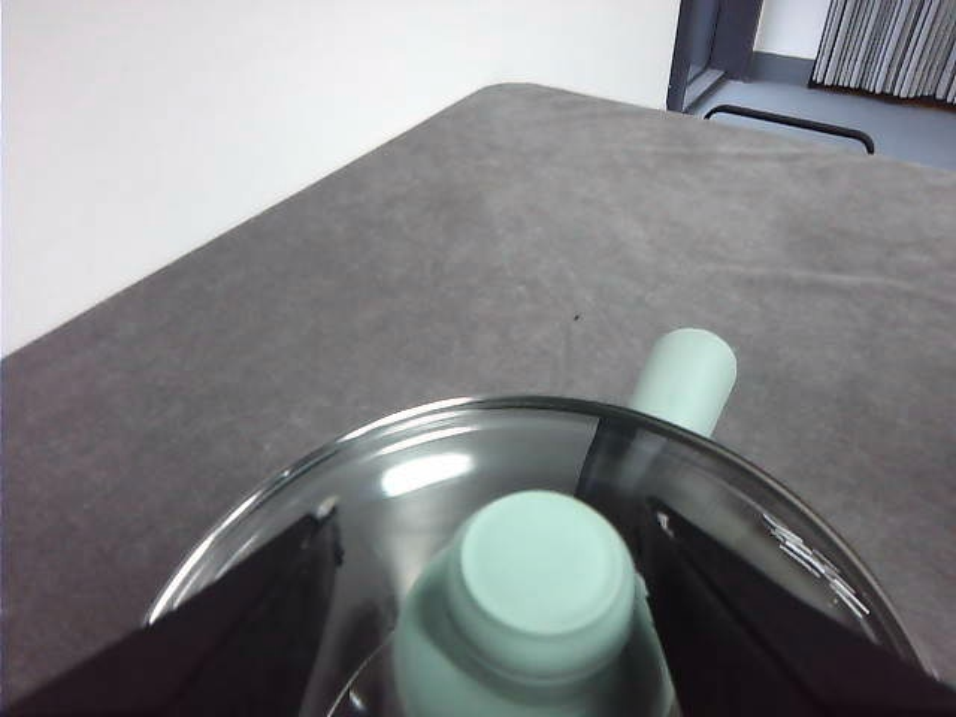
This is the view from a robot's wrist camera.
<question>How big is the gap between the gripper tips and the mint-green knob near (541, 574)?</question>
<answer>around 15 millimetres</answer>
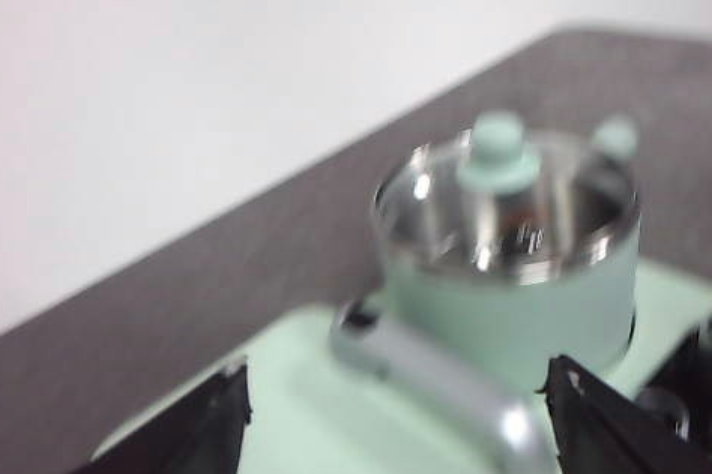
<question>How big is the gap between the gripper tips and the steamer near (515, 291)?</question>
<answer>around 231 millimetres</answer>
